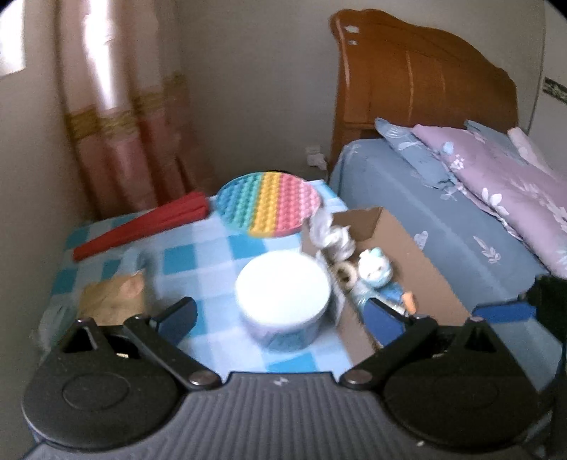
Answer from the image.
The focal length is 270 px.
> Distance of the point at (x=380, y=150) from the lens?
963 millimeters
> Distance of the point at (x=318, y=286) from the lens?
261 millimeters
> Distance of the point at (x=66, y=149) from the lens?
409 millimeters
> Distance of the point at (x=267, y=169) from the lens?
1224 millimeters
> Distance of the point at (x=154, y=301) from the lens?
298 millimeters
